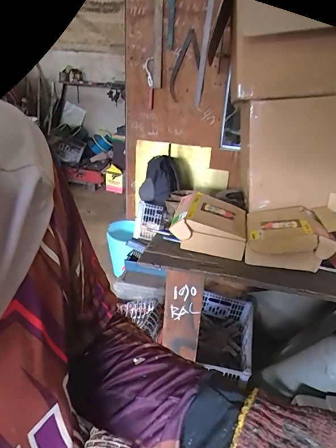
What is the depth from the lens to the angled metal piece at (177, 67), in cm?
166.2
